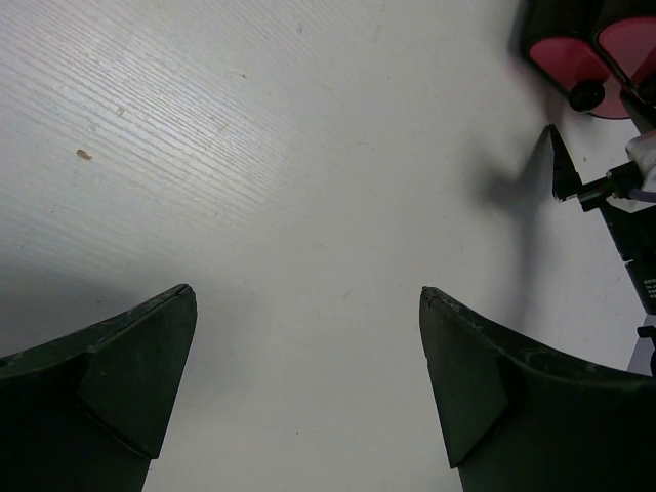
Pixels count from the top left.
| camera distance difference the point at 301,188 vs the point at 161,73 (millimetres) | 60 |
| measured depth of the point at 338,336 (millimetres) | 319 |
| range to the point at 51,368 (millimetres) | 73 |
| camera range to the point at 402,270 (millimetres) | 346 |
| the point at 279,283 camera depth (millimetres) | 282 |
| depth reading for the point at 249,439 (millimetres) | 290 |
